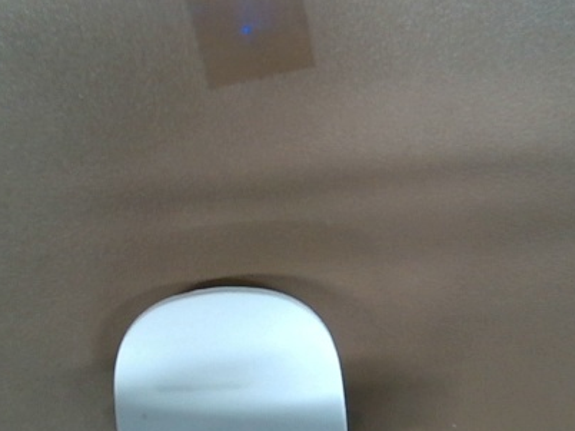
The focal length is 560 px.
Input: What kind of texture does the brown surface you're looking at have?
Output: Fine, slightly grainy texture
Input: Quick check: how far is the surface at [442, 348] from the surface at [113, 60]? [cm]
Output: 11.1 cm
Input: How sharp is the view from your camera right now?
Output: The image is somewhat blurry and grainy, with soft detail.
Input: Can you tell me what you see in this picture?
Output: I see a smooth white object with a rounded end at the bottom of the view, against a plain brown surface, with a darker brown patch showing a small blue glow at the top.
